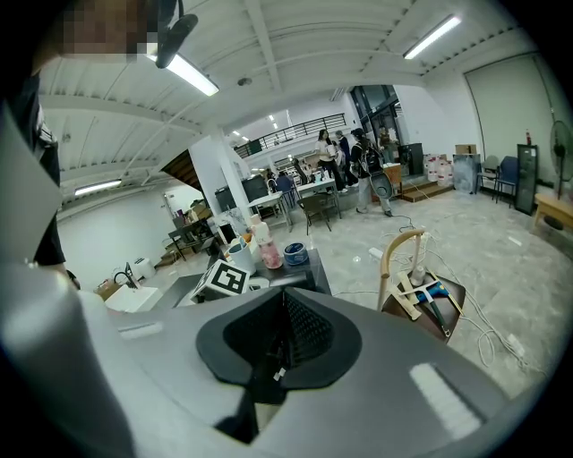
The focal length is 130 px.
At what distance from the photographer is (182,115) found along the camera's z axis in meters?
1.753

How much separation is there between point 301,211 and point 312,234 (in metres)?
0.898

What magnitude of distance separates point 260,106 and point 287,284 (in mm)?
3358

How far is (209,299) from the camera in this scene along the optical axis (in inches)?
7.90

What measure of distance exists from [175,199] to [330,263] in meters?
5.859

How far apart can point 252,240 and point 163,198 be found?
15.143 ft

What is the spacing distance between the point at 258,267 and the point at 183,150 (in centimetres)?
379.0

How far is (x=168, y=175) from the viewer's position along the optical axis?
385.2 centimetres

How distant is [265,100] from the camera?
219.5cm

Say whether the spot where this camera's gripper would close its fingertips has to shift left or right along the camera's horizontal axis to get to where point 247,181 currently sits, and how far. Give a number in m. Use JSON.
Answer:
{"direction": "left", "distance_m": 0.867}

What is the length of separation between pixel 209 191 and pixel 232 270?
11.790 feet

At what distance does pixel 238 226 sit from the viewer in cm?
273.5

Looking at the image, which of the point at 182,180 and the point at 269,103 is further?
the point at 182,180

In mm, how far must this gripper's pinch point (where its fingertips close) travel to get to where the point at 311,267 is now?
374

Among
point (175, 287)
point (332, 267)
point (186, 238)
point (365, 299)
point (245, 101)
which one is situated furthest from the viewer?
point (186, 238)

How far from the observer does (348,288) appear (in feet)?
3.780

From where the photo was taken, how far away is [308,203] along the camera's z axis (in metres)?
2.209

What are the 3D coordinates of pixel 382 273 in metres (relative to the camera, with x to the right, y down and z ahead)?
(0.346, 0.175, 0.404)

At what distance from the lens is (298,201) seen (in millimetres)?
2262

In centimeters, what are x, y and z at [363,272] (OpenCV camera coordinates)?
(80.9, 50.3, 125.2)

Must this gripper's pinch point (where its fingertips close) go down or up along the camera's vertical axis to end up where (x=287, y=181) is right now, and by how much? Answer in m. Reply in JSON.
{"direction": "up", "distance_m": 1.124}

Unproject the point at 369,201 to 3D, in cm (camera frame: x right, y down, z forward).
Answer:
(185.0, -49.7, 268.1)

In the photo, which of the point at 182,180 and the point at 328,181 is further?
the point at 182,180

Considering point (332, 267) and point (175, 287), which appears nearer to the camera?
point (175, 287)

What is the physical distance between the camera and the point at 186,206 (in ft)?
15.956

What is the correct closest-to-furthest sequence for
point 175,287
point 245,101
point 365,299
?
point 175,287 → point 365,299 → point 245,101

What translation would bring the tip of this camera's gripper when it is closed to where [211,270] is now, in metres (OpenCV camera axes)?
(-0.117, 0.025, 0.099)
